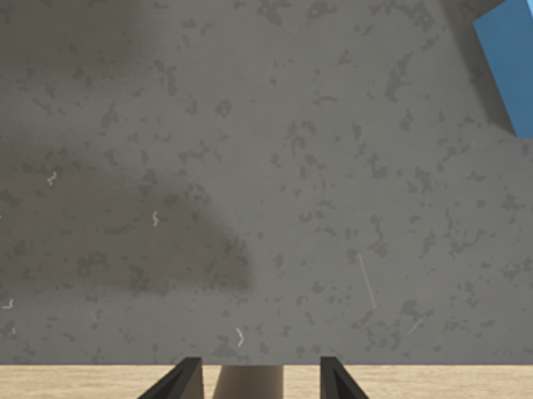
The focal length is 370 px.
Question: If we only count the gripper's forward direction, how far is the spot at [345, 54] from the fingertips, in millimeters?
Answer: About 63 mm

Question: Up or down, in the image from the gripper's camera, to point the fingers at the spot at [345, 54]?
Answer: Up

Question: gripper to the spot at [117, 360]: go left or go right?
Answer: Left

